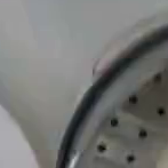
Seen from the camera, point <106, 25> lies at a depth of 417 millimetres.
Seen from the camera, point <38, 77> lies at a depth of 431 millimetres.
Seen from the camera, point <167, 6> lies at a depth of 411 millimetres.
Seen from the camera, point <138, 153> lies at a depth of 296 millimetres.
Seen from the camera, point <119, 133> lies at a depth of 291 millimetres.
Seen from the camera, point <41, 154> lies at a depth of 452 millimetres.
